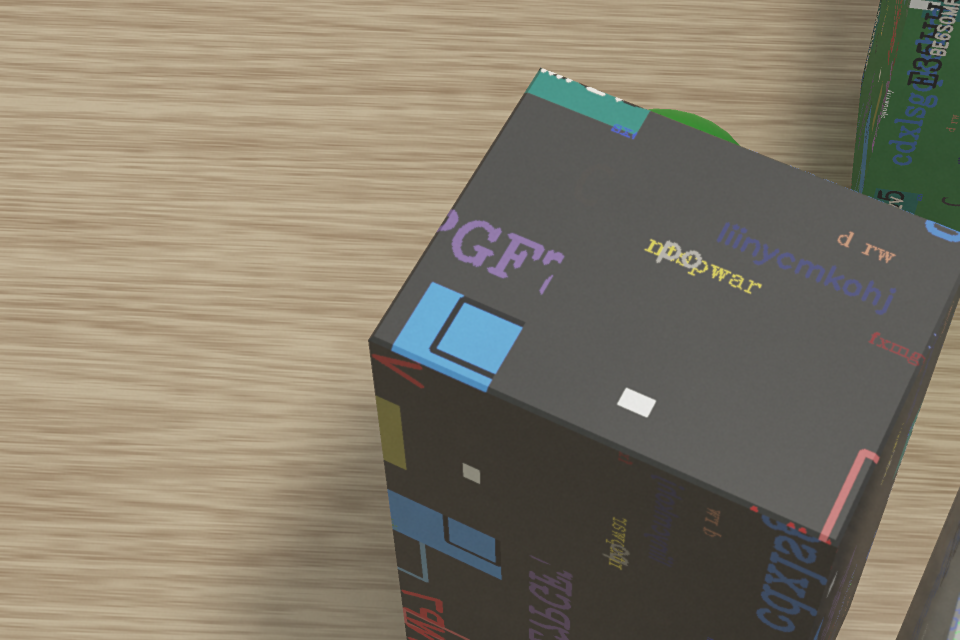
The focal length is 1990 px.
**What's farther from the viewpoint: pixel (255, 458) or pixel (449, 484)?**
Pixel (255, 458).

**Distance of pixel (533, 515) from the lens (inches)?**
Roughly 14.8 inches.

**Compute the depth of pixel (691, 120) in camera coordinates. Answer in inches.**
Roughly 20.5 inches.

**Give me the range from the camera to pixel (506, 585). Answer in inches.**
Roughly 16.2 inches.

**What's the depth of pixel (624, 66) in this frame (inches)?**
Roughly 23.5 inches.

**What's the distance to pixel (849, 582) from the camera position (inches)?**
Roughly 17.1 inches.

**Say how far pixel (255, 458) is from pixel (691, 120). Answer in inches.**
Roughly 5.7 inches.

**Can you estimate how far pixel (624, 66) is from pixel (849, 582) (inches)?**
Roughly 8.4 inches.

